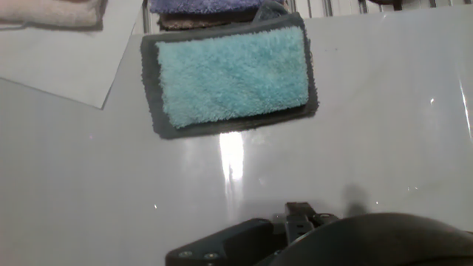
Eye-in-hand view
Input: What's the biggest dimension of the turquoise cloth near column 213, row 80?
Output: 145 mm
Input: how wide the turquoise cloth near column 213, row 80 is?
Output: 82 mm
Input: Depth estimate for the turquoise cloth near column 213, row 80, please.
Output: 335 mm
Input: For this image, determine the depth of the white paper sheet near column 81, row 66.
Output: 412 mm
